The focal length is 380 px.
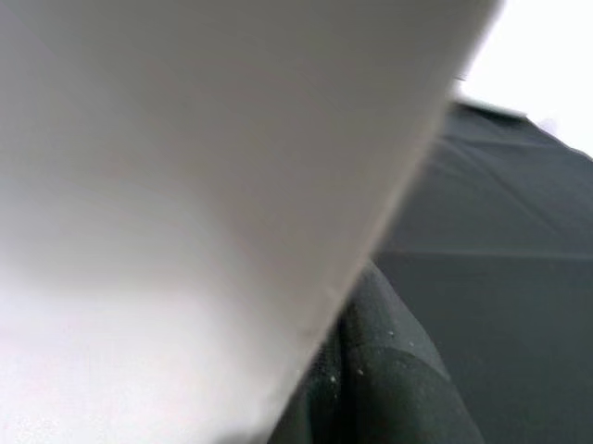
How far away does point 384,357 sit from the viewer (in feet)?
0.199

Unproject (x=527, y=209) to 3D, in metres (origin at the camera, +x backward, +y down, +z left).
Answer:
(-0.369, -0.011, -0.224)

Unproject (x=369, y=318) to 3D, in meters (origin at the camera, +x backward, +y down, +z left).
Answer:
(-0.066, 0.017, -0.012)

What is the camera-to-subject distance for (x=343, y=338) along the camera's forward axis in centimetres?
6.6

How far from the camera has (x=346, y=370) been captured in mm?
63

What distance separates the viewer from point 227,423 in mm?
65

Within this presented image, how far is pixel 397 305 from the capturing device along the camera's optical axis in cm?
7.4

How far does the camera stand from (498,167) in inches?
16.98

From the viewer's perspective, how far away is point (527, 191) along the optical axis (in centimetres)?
40.1

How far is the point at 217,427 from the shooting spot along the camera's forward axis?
0.219 feet

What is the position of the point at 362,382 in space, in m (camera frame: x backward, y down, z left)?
(-0.061, 0.026, -0.010)

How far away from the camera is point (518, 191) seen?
1.301 feet
